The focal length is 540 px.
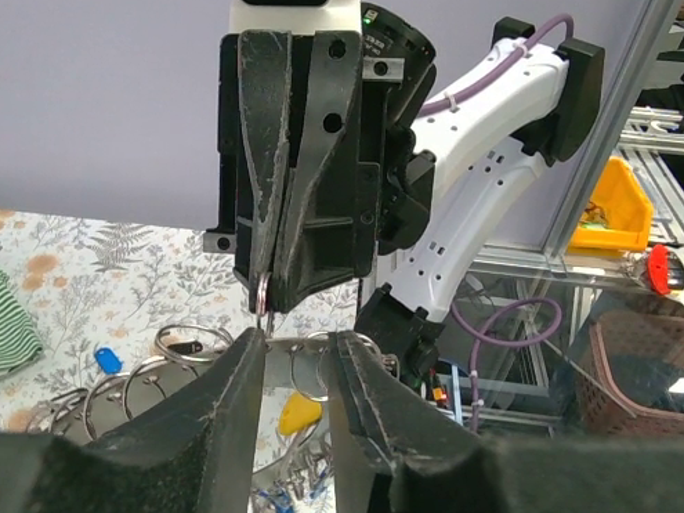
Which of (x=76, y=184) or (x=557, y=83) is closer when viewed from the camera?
(x=557, y=83)

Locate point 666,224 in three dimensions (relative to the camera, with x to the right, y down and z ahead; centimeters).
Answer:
(56.6, -5.5, 97.1)

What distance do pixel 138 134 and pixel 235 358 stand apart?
0.79 meters

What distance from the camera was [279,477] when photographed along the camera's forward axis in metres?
0.55

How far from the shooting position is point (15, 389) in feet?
1.99

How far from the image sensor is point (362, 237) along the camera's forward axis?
23.2cm

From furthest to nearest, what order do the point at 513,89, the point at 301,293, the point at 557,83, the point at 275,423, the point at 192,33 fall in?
1. the point at 192,33
2. the point at 275,423
3. the point at 557,83
4. the point at 513,89
5. the point at 301,293

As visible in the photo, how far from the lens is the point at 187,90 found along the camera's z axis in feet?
2.51

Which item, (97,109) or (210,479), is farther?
(97,109)

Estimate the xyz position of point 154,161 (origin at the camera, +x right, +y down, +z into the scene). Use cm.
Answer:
(-29.9, -15.2, 84.2)

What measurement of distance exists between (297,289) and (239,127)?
0.272 feet

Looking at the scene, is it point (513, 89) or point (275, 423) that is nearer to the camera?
point (513, 89)

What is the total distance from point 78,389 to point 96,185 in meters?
0.40

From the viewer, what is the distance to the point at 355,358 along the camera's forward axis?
0.381ft

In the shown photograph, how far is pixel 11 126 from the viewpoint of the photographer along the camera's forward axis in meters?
0.82

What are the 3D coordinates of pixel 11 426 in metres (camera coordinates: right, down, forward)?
(-0.371, 0.191, 0.569)

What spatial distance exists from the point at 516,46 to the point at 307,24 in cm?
29.3

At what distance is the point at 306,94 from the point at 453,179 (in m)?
0.23

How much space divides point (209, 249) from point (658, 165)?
45.43 inches

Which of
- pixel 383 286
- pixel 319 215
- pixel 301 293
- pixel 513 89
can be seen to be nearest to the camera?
pixel 301 293

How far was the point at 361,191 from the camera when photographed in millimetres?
229

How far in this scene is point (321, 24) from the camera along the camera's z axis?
232 mm

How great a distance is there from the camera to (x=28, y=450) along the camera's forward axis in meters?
0.03
